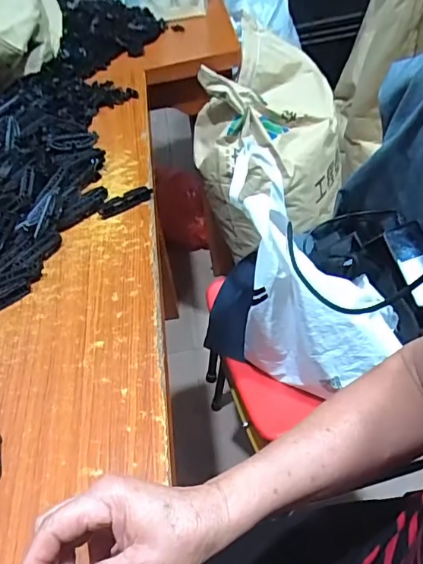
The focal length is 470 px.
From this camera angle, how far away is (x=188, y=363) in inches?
47.56

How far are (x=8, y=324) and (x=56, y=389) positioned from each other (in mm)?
127

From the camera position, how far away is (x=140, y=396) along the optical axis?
0.456 meters

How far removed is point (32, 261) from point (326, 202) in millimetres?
690

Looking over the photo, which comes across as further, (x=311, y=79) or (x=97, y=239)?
(x=311, y=79)

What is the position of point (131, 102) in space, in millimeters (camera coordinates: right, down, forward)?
(-150, -301, 927)

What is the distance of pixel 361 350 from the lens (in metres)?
0.580

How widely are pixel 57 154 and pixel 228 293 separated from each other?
0.344 metres

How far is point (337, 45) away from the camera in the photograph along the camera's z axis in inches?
71.55

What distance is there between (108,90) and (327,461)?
2.691 ft

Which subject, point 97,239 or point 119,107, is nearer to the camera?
point 97,239

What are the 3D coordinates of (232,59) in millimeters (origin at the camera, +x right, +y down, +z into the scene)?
(34, -414, 1048)

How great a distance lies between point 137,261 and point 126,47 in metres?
0.682

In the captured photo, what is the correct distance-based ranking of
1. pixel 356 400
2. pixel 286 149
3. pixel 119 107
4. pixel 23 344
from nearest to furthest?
pixel 356 400
pixel 23 344
pixel 119 107
pixel 286 149

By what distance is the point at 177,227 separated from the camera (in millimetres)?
1478

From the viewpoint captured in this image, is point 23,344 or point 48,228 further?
point 48,228

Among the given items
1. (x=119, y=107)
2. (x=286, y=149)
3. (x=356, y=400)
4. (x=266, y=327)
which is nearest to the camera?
(x=356, y=400)

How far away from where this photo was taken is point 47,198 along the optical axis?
0.684 m

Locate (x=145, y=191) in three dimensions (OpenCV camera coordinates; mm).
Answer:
(-96, -114, 696)

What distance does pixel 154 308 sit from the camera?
21.38 inches

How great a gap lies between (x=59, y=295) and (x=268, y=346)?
0.927 ft

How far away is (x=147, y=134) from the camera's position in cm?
83.4

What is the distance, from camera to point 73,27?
3.595ft
